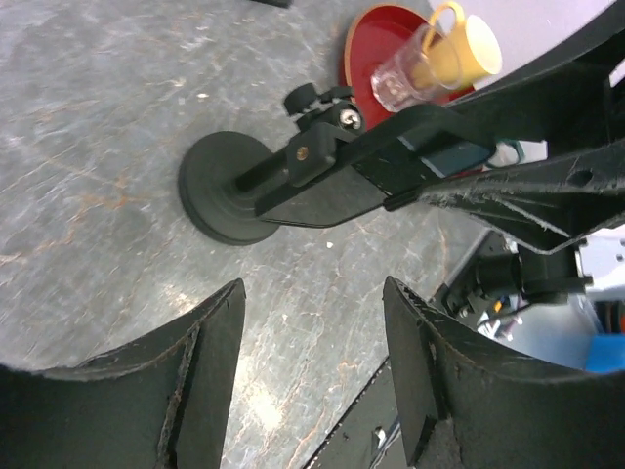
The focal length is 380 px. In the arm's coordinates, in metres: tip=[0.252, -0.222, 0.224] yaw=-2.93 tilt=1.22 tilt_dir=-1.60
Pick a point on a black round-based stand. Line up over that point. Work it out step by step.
Black round-based stand: pixel (220, 209)
Going straight down, the gripper lands at: (176, 314)
Offset right in the picture ≈ 0.025 m
Offset up in the picture ≈ 0.093 m
Picture right, in the arm's axes = (cos(yaw), sin(yaw)) = (cos(-2.93), sin(-2.93)) = (-0.978, -0.210)
Picture up, in the arm's axes = (-sin(yaw), cos(yaw)) = (0.210, -0.978)
Move = offset right × picture right + offset up × picture up = 0.025 × (-0.978, -0.210) + 0.093 × (0.210, -0.978) = (-0.005, -0.096) m
Target = tip + move = (0.252, -0.222) + (-0.005, -0.096) = (0.247, -0.318) m
Length of the move = √((-0.005)² + (-0.096)²) = 0.096 m
Lined up to begin with (within 0.02 m)? 0.096 ≥ 0.02, so no
